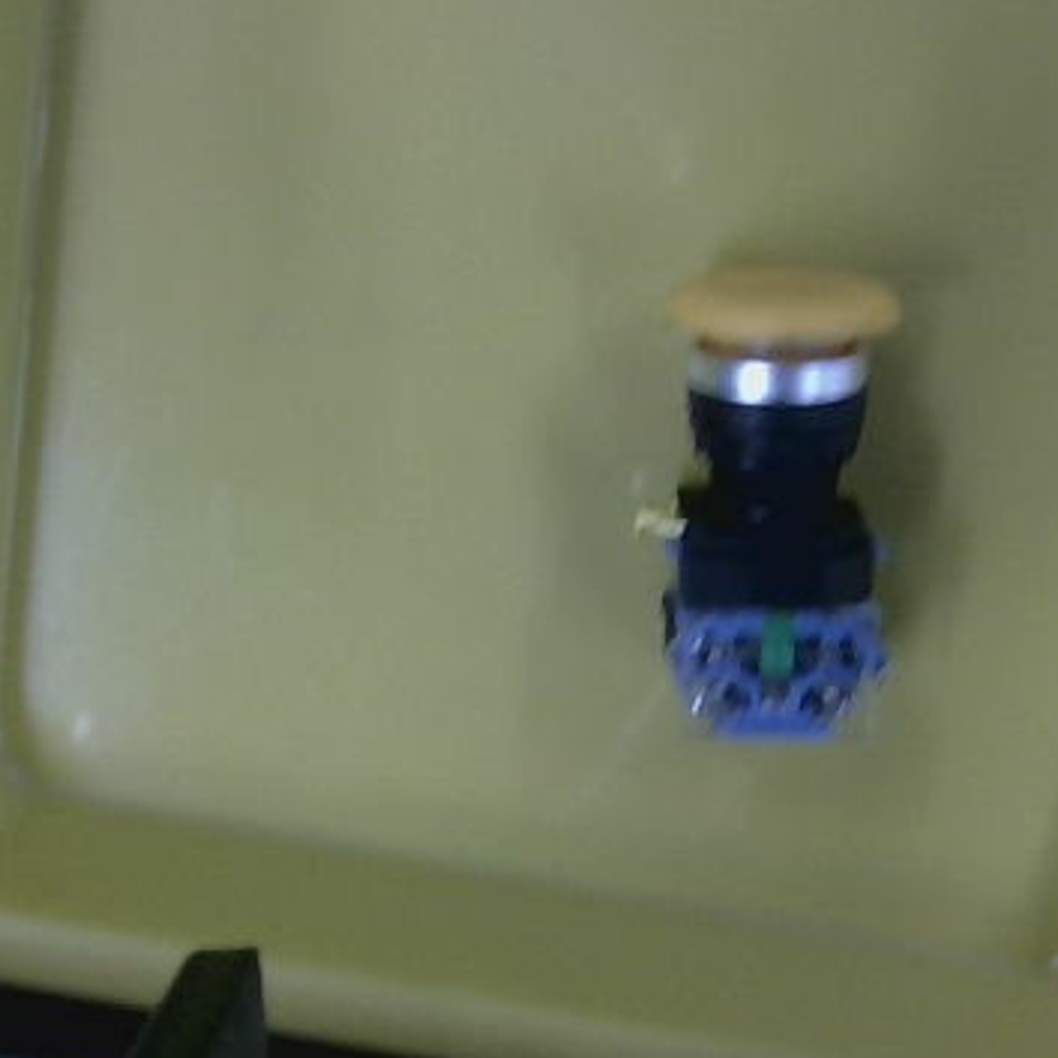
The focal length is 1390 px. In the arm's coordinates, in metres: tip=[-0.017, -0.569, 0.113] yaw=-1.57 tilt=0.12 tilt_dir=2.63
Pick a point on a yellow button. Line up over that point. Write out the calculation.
Yellow button: pixel (777, 531)
Spot straight below the gripper: (673, 701)
Gap right in the image ≈ 0.017 m
Gap up in the image ≈ 0.031 m
Image right, in the arm's axes = (cos(yaw), sin(yaw)) = (cos(-1.57), sin(-1.57)) = (0.001, -1.000)
Image up, in the arm's axes = (-sin(yaw), cos(yaw)) = (1.000, 0.001)
Move = gap right × image right + gap up × image up = 0.017 × (0.001, -1.000) + 0.031 × (1.000, 0.001) = (0.031, -0.017) m
Goal = tip + move = (-0.017, -0.569) + (0.031, -0.017) = (0.014, -0.586) m
Distance to move = √(0.031² + (-0.017)²) = 0.035 m
Lined up to begin with (within 0.02 m)? 0.035 ≥ 0.02, so no
